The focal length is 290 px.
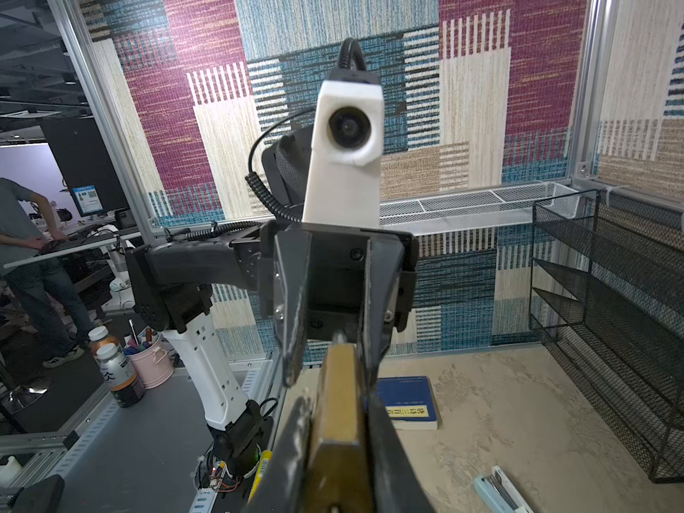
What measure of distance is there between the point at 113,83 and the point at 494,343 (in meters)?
1.131

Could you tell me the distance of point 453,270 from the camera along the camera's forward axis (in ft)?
2.506

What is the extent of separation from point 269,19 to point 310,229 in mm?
598

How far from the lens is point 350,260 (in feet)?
0.589

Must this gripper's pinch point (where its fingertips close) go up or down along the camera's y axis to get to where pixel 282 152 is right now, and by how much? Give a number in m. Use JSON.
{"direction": "up", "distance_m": 0.130}

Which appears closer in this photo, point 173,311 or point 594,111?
point 173,311

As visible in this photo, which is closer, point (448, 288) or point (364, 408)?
point (364, 408)

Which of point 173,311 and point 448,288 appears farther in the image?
point 448,288

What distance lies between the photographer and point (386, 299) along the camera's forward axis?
133 millimetres

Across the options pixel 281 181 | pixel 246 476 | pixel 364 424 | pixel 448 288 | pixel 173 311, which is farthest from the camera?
pixel 448 288

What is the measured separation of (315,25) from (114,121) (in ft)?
1.601

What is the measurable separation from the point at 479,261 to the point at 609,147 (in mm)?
327

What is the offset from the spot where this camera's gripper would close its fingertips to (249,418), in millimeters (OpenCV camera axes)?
(-173, 240, 457)

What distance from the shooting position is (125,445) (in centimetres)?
66.4

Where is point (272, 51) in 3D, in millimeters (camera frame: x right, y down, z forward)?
(-144, -399, 592)

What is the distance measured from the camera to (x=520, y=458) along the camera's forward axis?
53.1 centimetres

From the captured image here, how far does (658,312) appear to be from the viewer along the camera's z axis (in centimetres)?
50.7

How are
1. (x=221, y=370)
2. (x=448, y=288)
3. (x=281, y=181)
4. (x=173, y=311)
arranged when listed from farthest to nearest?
1. (x=448, y=288)
2. (x=221, y=370)
3. (x=173, y=311)
4. (x=281, y=181)

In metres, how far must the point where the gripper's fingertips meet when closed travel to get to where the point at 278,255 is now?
0.081

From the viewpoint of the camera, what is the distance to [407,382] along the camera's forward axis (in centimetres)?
70.3

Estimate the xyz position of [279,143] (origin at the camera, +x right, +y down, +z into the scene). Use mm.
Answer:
(-52, -87, 237)

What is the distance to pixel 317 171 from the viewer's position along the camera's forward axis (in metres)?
0.177

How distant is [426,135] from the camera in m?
0.644

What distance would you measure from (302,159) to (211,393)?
433mm

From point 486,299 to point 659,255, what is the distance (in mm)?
359

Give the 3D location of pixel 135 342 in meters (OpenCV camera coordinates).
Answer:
(-0.574, 0.224, 0.797)

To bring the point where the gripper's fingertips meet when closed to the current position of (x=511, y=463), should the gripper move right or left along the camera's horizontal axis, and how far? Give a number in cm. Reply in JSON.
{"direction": "right", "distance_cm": 30.7}
